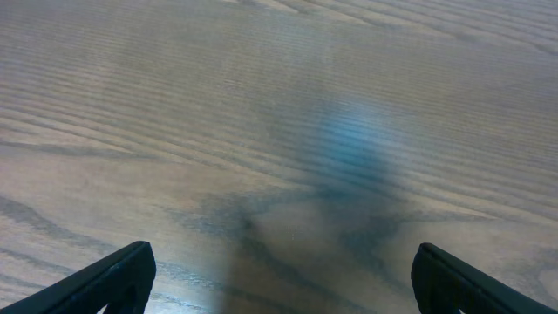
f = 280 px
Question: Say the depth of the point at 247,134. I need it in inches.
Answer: 8.8 in

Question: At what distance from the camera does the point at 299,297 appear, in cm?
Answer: 17.7 cm

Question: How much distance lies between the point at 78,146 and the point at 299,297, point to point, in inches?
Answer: 7.7 in

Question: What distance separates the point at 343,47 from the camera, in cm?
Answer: 26.8 cm

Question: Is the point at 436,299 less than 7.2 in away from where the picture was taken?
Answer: yes

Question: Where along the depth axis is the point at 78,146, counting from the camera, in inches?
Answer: 8.4 in

